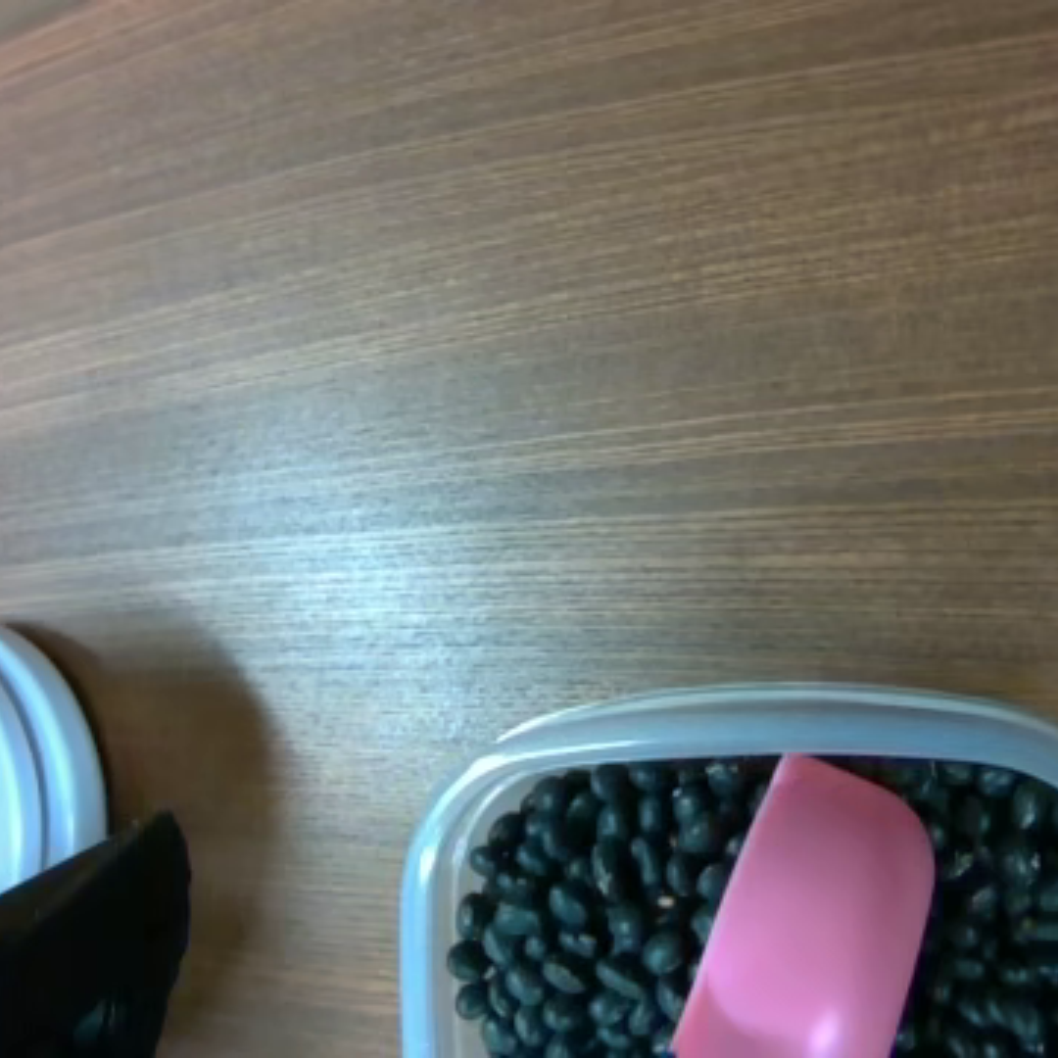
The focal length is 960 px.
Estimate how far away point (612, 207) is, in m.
0.287
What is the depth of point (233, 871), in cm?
31.8
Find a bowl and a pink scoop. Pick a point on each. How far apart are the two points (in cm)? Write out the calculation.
Bowl: pixel (750, 718), depth ≈ 18.5 cm
Pink scoop: pixel (809, 965), depth ≈ 16.6 cm
Offset in the image plane ≈ 4.0 cm
Depth offset = 18.5 - 16.6 = 1.9 cm
Total distance = √(offset in the image plane² + depth offset²) = √(4.0² + 1.9²) = 4.4 cm
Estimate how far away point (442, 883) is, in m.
0.209
